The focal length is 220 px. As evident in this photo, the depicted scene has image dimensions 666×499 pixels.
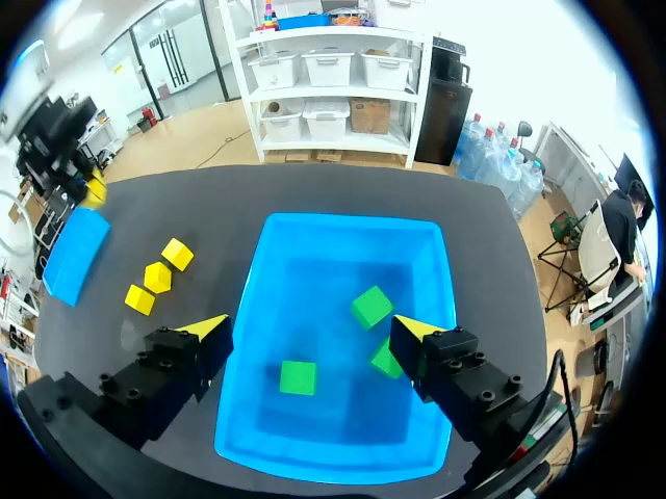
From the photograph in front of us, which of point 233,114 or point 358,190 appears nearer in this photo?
point 358,190

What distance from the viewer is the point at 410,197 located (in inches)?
12.34

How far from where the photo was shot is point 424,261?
0.21 metres

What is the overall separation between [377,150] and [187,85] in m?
3.26

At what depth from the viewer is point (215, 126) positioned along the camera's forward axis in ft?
6.89

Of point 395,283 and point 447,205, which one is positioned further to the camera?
point 447,205

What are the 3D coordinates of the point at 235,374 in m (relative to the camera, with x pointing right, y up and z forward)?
(-0.065, -0.102, 0.138)

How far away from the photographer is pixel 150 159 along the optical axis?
1953mm

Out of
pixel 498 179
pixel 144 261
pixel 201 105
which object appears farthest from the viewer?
pixel 201 105

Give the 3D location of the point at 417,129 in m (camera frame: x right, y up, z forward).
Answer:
(0.632, 0.733, 1.186)

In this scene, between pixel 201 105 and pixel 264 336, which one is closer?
pixel 264 336

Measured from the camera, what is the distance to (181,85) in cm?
232.2

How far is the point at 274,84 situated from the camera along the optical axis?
1.10m

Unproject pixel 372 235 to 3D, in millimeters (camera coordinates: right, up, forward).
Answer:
(50, 7, 209)

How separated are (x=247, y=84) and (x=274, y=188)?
1.30 meters

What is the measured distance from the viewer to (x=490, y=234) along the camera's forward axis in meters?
0.27

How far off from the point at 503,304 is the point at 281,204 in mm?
347

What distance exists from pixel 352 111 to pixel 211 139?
149.1 cm

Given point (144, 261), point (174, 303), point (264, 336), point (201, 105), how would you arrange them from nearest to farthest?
point (264, 336) < point (174, 303) < point (144, 261) < point (201, 105)

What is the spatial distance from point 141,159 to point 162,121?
138.3 centimetres

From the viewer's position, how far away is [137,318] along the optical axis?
22.6 centimetres

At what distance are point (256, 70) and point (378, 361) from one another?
1.51m

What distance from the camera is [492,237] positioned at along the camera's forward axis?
0.26 m
